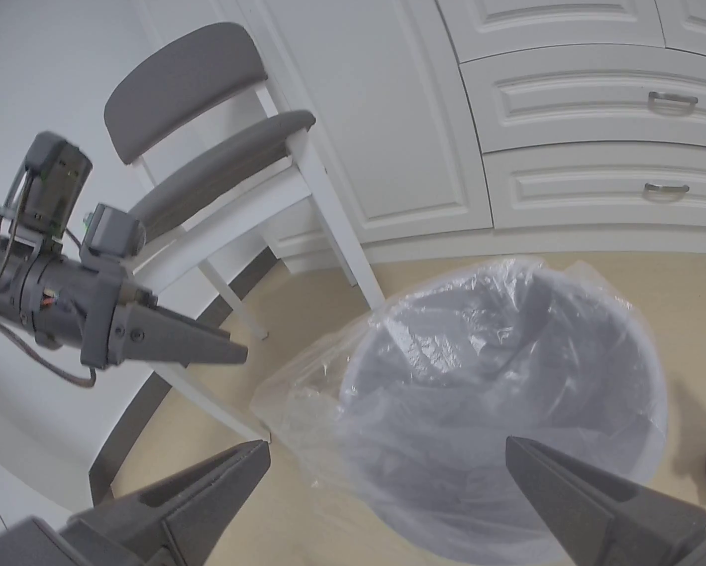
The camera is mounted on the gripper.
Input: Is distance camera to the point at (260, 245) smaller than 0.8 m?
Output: no
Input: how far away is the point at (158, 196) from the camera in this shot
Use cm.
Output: It's 23.5 cm away.
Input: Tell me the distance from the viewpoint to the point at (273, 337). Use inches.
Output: 29.9 in, roughly.
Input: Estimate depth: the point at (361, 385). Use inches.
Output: 7.7 in.
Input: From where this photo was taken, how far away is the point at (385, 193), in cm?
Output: 64.4 cm, roughly.
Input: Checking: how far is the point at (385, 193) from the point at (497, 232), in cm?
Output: About 29.6 cm apart.
